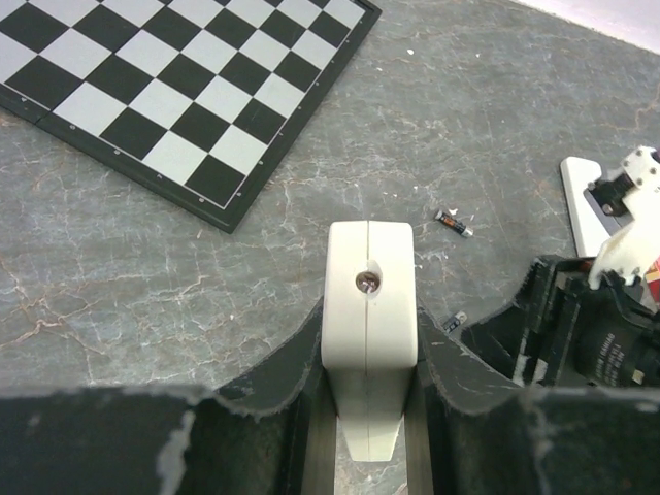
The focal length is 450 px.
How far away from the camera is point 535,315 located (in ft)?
0.902

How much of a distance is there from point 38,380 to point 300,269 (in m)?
0.192

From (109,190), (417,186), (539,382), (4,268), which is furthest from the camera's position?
(417,186)

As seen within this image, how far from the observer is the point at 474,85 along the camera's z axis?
521 millimetres

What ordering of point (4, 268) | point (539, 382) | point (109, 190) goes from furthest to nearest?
point (109, 190) > point (4, 268) > point (539, 382)

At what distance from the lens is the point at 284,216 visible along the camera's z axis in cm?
39.5

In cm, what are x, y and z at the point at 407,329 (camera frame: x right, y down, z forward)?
(1.7, 1.8, 9.5)

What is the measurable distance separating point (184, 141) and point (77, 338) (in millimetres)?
165

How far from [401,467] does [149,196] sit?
0.294 m

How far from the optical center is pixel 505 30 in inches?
22.65

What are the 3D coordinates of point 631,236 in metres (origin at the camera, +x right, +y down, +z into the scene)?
(0.182, -0.007, 0.250)

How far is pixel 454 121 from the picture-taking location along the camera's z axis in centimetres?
49.1

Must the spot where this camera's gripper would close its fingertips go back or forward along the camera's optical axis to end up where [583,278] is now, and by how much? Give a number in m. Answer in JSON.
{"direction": "forward", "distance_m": 0.113}

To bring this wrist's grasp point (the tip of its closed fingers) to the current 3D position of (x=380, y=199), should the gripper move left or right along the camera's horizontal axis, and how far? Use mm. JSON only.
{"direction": "right", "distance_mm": 35}

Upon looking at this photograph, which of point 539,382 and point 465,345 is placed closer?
point 539,382

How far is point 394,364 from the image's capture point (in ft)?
0.312

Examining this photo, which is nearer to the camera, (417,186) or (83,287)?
(83,287)

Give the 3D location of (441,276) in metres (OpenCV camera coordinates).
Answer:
(0.108, 0.028, 0.418)

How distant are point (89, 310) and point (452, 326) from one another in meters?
0.291

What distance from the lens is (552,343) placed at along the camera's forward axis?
0.278m

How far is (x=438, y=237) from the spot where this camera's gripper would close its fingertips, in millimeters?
300

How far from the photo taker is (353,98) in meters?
0.461

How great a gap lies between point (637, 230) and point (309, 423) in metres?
0.256

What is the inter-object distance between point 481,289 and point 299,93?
0.837ft

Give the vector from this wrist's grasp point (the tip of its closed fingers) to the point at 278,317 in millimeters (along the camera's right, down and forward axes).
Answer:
(-54, 37, 216)

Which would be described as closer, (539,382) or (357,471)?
(539,382)

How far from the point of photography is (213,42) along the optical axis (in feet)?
1.352
